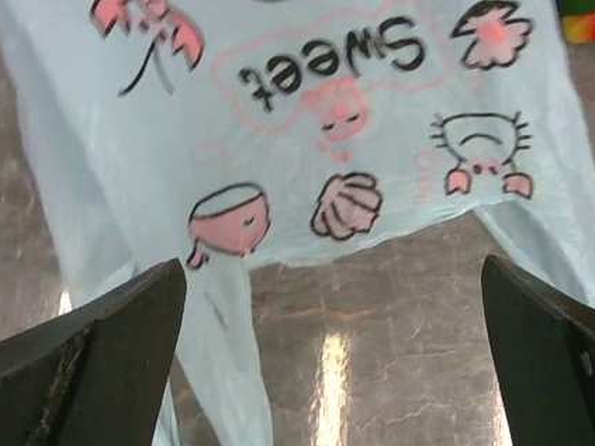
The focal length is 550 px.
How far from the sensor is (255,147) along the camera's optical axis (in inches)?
11.65

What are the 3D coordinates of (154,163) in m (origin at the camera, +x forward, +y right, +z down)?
(0.258, -0.066, -0.027)

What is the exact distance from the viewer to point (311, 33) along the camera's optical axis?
0.32 meters

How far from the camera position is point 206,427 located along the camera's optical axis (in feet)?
1.01

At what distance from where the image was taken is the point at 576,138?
1.073 feet

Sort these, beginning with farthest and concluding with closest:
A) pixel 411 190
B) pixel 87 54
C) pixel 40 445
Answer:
pixel 411 190
pixel 87 54
pixel 40 445

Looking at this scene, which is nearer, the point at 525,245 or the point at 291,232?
the point at 291,232

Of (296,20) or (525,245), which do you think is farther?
(525,245)

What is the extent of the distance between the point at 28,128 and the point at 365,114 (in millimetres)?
176

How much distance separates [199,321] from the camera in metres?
0.25

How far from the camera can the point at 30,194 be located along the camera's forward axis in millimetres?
299

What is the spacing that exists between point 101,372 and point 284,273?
0.23 meters

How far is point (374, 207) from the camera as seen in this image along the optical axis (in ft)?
1.05

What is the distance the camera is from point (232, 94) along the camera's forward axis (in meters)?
0.29

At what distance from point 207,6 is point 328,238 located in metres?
0.14

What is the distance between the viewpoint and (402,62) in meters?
0.33

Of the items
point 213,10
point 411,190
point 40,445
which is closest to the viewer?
point 40,445

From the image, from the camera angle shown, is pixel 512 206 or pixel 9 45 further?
pixel 512 206

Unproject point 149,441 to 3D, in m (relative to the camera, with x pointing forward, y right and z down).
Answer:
(0.127, -0.033, 0.049)

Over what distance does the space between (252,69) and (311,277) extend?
12.5 cm

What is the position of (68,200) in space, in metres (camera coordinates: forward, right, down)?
(0.255, -0.103, -0.010)

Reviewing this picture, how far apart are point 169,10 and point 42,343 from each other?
22.8 cm

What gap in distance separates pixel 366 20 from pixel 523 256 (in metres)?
0.18
